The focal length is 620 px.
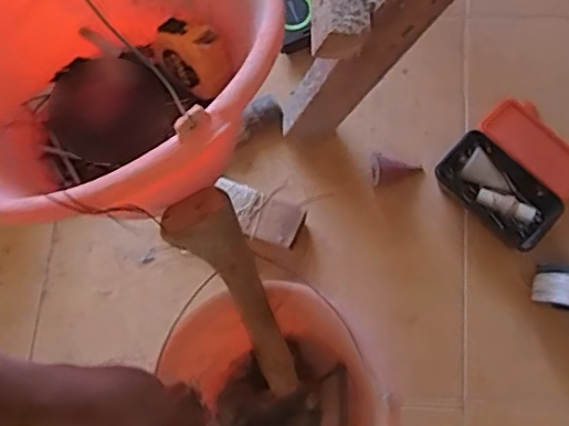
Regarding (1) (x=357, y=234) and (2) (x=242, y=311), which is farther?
(1) (x=357, y=234)

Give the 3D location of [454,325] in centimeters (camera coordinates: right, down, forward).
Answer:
(20.6, 13.4, 73.4)

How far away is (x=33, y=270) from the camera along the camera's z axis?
82.6cm

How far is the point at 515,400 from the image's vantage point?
2.325 ft

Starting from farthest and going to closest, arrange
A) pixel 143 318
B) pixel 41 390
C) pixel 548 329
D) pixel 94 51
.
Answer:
pixel 143 318
pixel 548 329
pixel 94 51
pixel 41 390

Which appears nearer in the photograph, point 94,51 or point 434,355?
point 94,51

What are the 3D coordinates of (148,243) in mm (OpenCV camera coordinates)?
(-157, 34, 795)

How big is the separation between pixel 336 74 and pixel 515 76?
308 mm

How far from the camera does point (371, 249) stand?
755 millimetres

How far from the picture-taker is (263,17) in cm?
41.7

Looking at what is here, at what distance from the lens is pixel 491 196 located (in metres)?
0.717

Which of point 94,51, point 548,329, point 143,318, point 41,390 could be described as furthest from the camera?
point 143,318

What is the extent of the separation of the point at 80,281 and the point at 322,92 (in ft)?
1.257

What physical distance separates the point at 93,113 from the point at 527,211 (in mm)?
481

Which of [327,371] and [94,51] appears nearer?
[94,51]

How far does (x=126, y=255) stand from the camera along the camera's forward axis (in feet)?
2.633

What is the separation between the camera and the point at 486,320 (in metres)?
0.727

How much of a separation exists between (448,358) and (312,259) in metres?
0.198

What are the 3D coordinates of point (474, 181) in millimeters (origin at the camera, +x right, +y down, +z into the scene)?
(233, -38, 730)

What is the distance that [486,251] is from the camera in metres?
0.735

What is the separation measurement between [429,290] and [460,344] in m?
0.073

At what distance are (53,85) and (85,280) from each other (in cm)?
32.6

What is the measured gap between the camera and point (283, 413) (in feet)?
2.430
